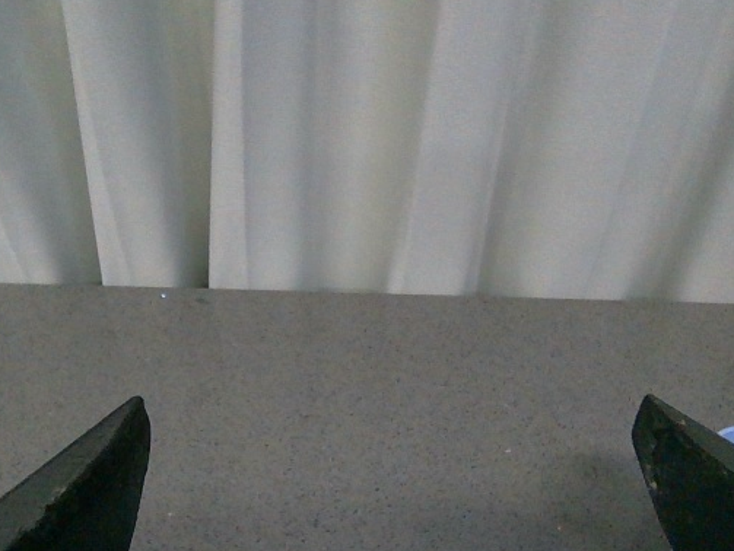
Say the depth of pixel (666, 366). 580 millimetres.
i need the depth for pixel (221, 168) I'd estimate 576 millimetres.
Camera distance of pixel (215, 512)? 400 millimetres, roughly.
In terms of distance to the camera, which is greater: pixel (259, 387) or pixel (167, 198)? The more distant is pixel (167, 198).
